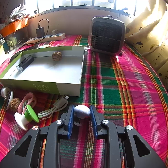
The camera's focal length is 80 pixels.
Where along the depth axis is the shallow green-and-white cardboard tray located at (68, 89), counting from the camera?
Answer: The depth is 5.0 in.
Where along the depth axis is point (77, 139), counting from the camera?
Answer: The depth is 3.8 in.
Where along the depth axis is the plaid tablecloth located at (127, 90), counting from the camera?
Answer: The depth is 6.3 in.
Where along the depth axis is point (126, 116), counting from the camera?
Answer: The depth is 4.7 in.
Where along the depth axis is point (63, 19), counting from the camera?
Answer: The depth is 15.6 in.
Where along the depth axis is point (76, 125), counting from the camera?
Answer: The depth is 4.4 in.
